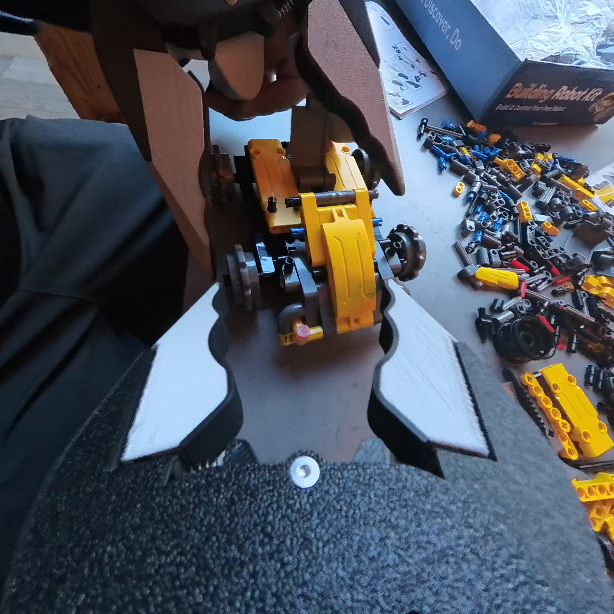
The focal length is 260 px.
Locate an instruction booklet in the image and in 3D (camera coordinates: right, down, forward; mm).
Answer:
(405, 76), at (118, -275, 308)

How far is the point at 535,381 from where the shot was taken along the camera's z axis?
6.93 inches

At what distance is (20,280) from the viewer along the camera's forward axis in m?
0.231

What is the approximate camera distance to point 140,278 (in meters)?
0.292

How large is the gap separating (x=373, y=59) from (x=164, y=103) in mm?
102

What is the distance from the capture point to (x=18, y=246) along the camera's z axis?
0.778 ft

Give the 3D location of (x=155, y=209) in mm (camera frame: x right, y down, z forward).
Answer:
(-171, -110, 292)

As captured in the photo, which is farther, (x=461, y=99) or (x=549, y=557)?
(x=461, y=99)

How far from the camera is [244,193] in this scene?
0.176 meters

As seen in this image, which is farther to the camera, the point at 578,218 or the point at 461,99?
the point at 461,99

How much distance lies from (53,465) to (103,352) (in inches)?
3.92

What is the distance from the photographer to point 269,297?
0.175 meters

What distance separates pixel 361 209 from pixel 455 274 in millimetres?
117

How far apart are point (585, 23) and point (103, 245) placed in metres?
0.571

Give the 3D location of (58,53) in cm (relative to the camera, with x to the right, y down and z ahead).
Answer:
(-67.1, -68.3, 69.4)

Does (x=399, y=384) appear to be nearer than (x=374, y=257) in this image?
Yes

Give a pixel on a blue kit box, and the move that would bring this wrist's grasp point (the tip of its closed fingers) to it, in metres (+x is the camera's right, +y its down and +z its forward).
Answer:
[531, 66], offset (0.208, -0.208, 0.085)

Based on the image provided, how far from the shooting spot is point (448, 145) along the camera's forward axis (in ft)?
0.856

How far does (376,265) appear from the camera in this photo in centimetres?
15.1
